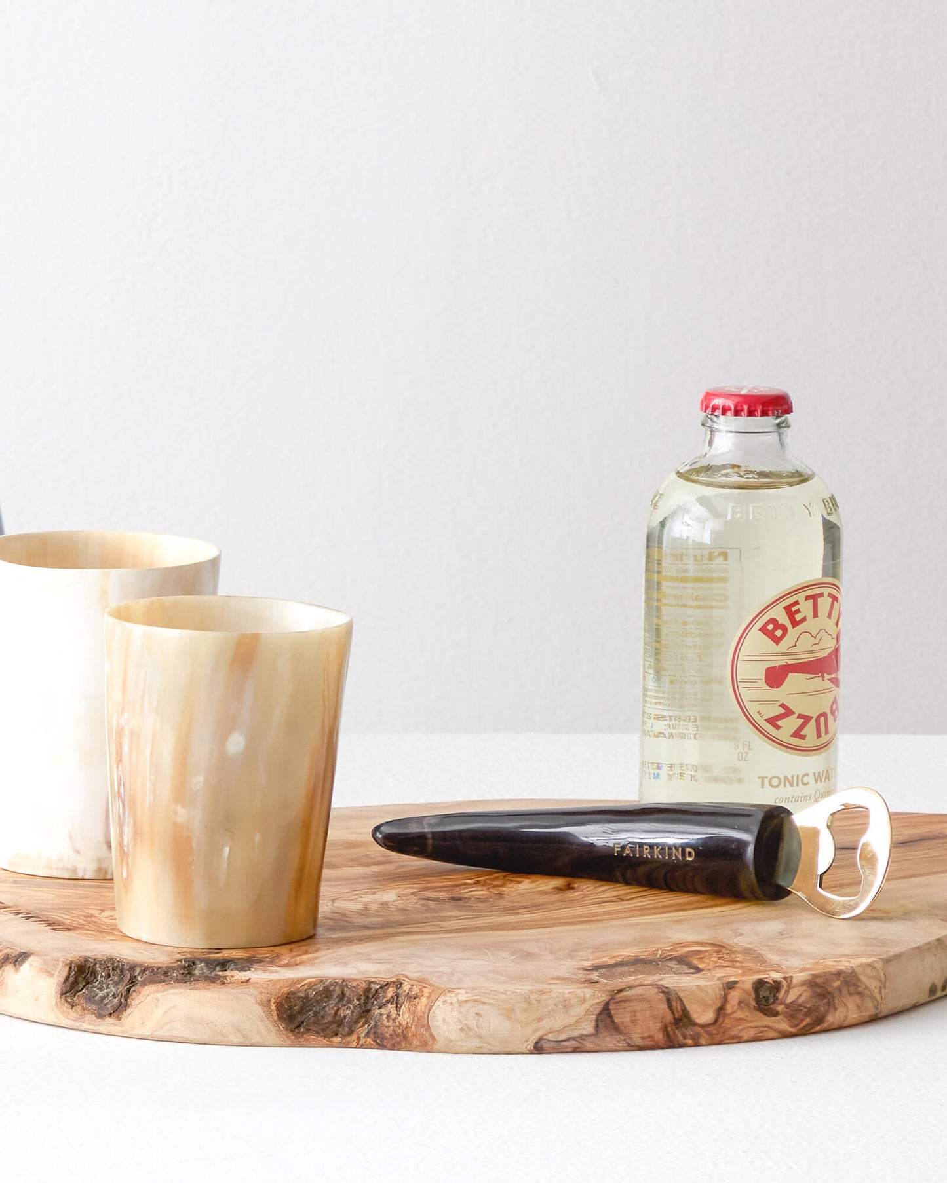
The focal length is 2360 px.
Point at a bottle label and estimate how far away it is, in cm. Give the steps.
Location: (791, 667)
Endpoints: (784, 750), (799, 583)
Apparent span = √((799 - 784)² + (750 - 583)²) = 168 px
True span ≈ 5.2 cm
Depth = focal length × true span / apparent span = 2360 × 5.2 / 168 = 73.0 cm
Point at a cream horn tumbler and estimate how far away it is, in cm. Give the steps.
Location: (221, 764)
Endpoints: (212, 946), (231, 597)
Apparent span = √((231 - 212)² + (946 - 597)²) = 350 px
True span ≈ 9.6 cm
Depth = focal length × true span / apparent span = 2360 × 9.6 / 350 = 64.7 cm
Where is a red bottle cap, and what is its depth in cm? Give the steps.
Location: (746, 401)
Endpoints: (701, 400), (791, 402)
Apparent span = √((791 - 701)² + (402 - 400)²) = 90 px
True span ≈ 2.9 cm
Depth = focal length × true span / apparent span = 2360 × 2.9 / 90 = 76.0 cm
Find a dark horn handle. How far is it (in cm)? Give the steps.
Location: (617, 844)
Endpoints: (372, 833), (798, 854)
Apparent span = √((798 - 372)² + (854 - 833)²) = 427 px
True span ≈ 12.9 cm
Depth = focal length × true span / apparent span = 2360 × 12.9 / 427 = 71.3 cm
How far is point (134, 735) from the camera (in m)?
0.646
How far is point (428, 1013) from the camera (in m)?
0.625
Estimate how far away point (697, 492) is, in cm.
78.8
